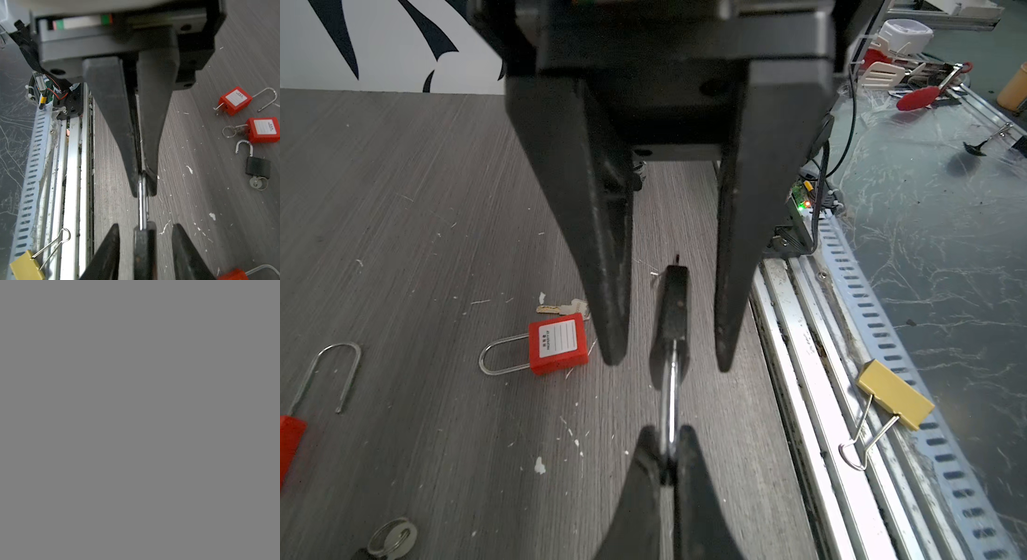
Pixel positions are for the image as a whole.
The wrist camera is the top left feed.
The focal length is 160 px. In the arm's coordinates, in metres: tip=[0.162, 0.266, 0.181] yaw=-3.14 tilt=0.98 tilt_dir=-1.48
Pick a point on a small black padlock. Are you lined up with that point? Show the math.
Small black padlock: pixel (258, 167)
Where the gripper would land if it went straight down: (145, 231)
Gap right in the image: about 0.162 m
Gap up in the image: about 0.086 m
Image right, in the arm's axes = (cos(yaw), sin(yaw)) = (cos(-3.14), sin(-3.14)) = (-1.000, -0.002)
Image up, in the arm's axes = (-sin(yaw), cos(yaw)) = (0.002, -1.000)
Move = gap right * image right + gap up * image up = 0.162 * (-1.000, -0.002) + 0.086 * (0.002, -1.000) = (-0.162, -0.086) m
Target = tip + move = (0.162, 0.266) + (-0.162, -0.086) = (0.000, 0.180) m
Length of the move = sqrt((-0.162)^2 + (-0.086)^2) = 0.183 m
Lined up (within 0.02 m)? 0.183 >= 0.02, so no
